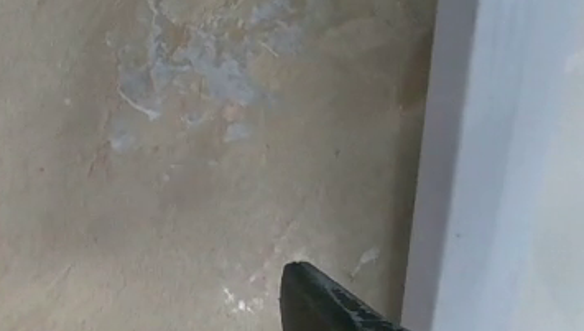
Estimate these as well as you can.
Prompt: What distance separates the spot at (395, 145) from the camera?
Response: It's 20.1 cm away.

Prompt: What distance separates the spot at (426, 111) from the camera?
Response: It's 19.8 cm away.

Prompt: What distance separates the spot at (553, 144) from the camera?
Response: It's 19.9 cm away.

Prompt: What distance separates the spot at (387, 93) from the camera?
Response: It's 19.6 cm away.

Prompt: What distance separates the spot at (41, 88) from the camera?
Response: It's 18.8 cm away.

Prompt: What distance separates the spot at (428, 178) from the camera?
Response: It's 20.3 cm away.

